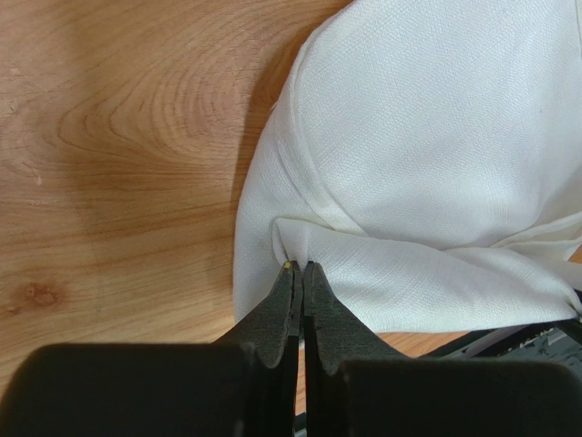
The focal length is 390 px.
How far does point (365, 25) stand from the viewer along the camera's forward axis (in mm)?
142

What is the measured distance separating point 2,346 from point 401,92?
17.1 centimetres

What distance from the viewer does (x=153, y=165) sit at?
0.13 metres

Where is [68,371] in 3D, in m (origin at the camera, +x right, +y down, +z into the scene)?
(-0.018, 0.012, 0.032)

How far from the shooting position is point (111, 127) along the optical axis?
121 mm

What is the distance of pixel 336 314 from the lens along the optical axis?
9.4cm

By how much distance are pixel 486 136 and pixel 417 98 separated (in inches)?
1.96

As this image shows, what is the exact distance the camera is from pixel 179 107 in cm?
12.7

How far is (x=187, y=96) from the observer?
0.13m

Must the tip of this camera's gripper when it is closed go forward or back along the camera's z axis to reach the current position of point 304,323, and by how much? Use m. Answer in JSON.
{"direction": "back", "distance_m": 0.059}

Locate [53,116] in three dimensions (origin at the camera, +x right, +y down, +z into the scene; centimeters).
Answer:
(-6.7, -2.9, 11.3)

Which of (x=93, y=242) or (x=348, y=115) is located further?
(x=348, y=115)

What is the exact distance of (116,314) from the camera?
0.14 meters

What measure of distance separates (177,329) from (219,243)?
40 millimetres

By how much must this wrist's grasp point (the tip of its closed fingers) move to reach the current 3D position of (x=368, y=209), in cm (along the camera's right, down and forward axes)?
(3.0, -2.4, 2.4)

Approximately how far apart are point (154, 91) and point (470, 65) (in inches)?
5.19

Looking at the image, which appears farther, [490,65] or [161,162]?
[490,65]

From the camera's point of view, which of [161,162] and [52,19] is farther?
[161,162]

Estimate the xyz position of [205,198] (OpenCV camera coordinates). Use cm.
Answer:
(-3.0, -0.7, 14.2)

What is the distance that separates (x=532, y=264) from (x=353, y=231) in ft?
0.37

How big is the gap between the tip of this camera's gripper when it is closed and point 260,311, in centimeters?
5.4

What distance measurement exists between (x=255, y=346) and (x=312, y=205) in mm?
91

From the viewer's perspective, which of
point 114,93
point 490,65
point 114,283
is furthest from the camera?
point 490,65

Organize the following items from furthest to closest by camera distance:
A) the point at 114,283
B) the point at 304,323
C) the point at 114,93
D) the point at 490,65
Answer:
the point at 490,65 → the point at 114,283 → the point at 114,93 → the point at 304,323

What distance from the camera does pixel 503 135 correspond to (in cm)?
19.3

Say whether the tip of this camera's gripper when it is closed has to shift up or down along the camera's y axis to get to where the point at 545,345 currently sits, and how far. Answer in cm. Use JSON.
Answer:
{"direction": "down", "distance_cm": 8.4}

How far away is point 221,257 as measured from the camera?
155 mm
